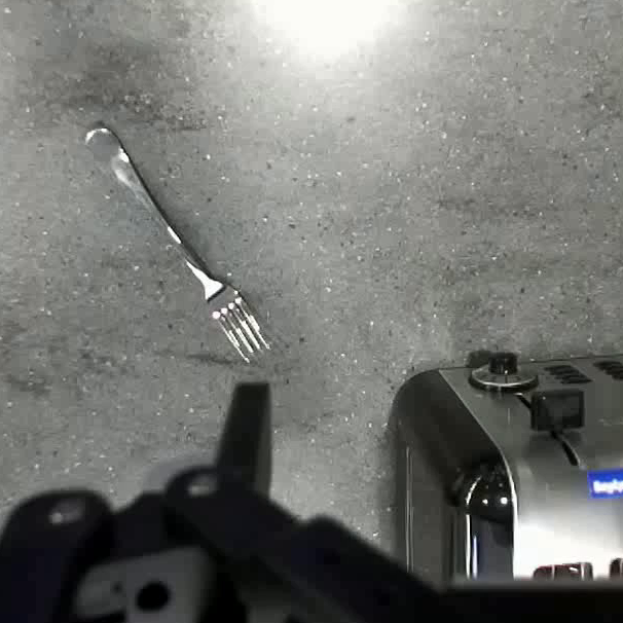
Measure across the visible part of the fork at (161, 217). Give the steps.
Real size ~ 20.0 cm
Edge pixels: (96, 127), (260, 353)
Apparent size = sqrt((260 - 96)**2 + (353 - 127)**2) = 279 px
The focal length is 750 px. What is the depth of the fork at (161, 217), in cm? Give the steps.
Distance = focal length * real size / apparent size = 750 * 20.0 / 279 = 53.8 cm
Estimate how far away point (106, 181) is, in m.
0.533
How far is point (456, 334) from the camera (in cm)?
59.6
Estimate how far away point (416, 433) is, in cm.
53.9
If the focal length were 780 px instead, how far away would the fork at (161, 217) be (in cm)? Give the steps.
Distance = focal length * real size / apparent size = 780 * 20.0 / 279 = 55.9 cm
